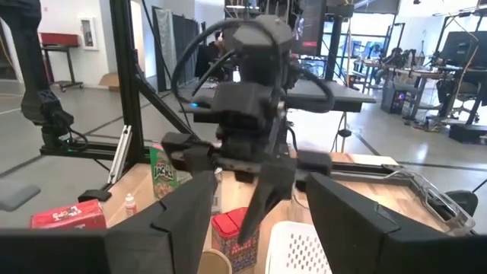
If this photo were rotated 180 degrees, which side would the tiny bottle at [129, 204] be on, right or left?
right
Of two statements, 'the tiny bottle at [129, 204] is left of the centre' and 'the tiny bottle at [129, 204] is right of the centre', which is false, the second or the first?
the second
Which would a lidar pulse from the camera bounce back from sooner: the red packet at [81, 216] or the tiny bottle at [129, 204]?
the red packet
